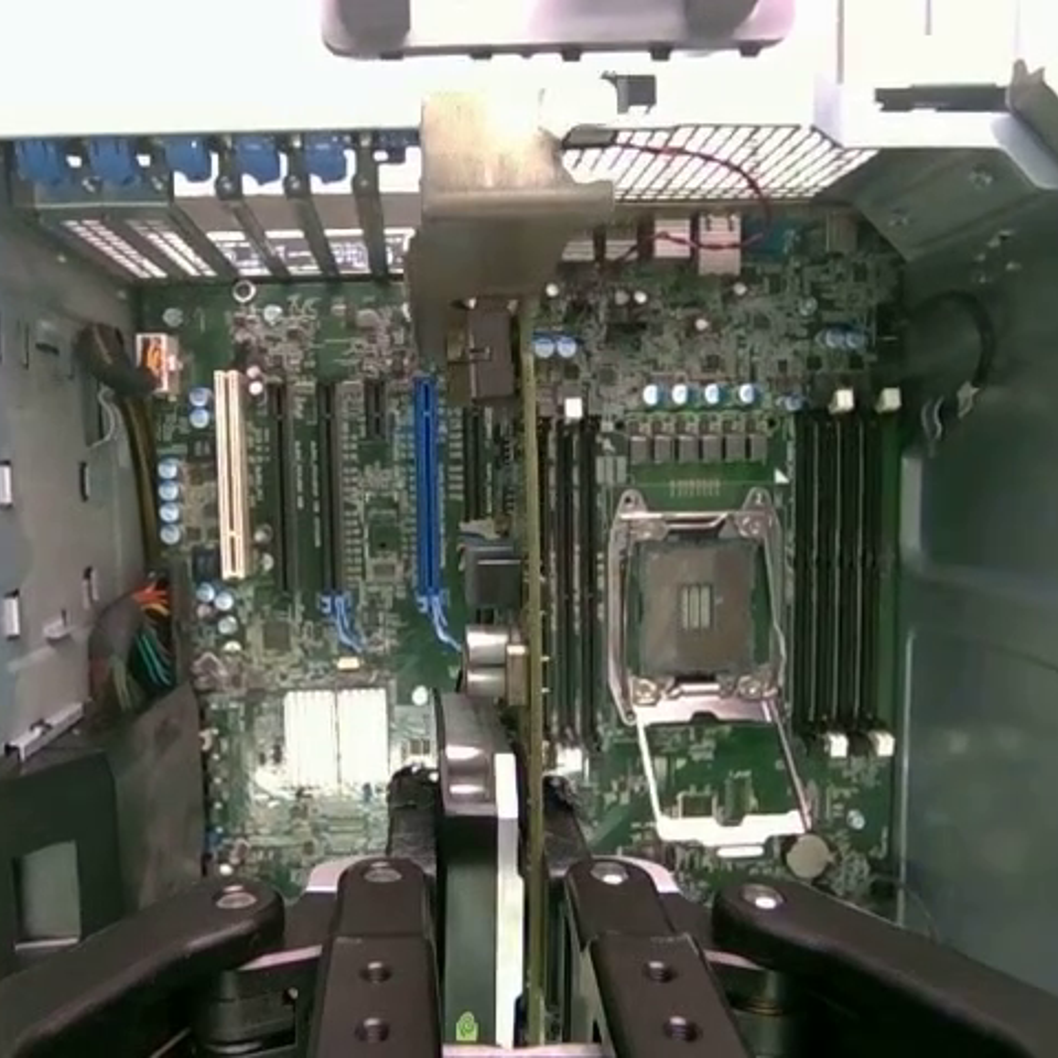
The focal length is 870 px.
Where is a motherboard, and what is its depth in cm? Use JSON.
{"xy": [715, 395], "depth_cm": 36.5}
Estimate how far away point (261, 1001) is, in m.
0.09
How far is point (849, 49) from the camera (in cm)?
38.1
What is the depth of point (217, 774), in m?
0.38
